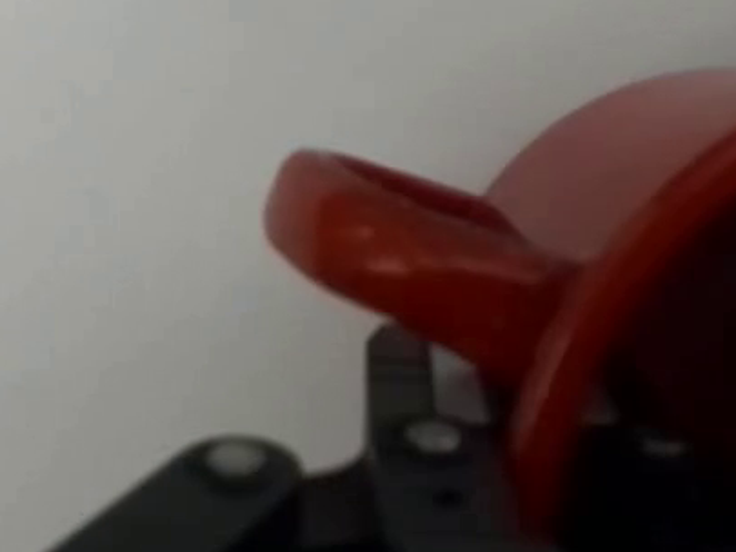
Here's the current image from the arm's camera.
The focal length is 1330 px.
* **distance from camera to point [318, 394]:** 25 centimeters
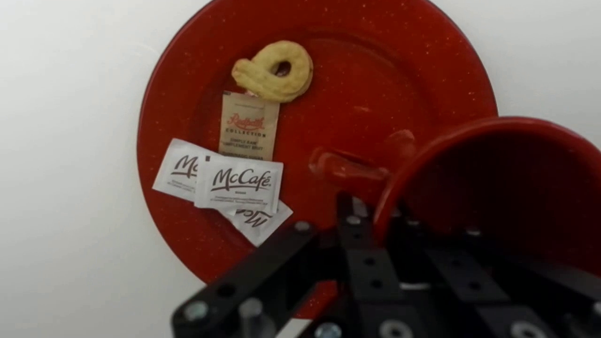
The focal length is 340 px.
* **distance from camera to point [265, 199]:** 27 centimeters
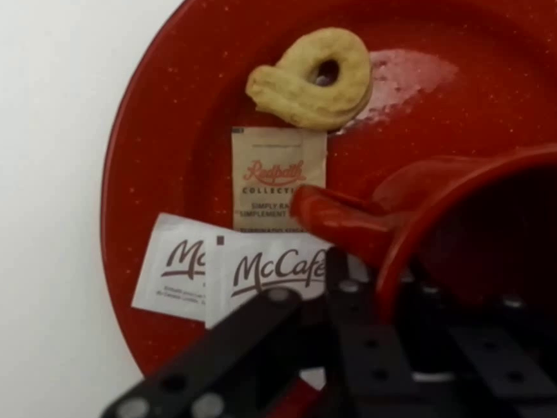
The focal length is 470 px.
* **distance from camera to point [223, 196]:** 22 centimeters
